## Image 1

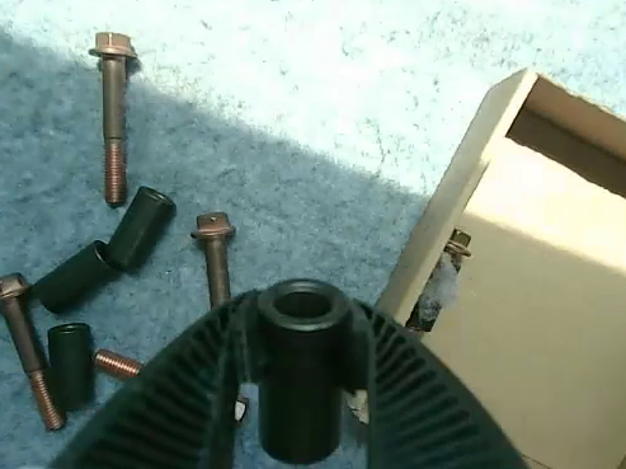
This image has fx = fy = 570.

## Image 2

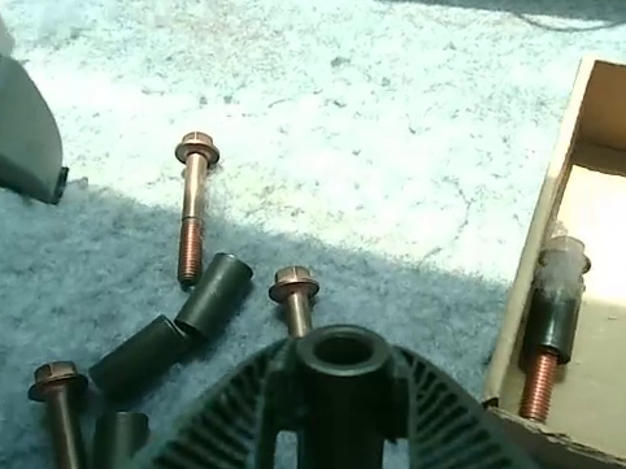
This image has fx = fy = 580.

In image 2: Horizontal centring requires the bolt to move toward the right.
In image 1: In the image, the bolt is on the left.
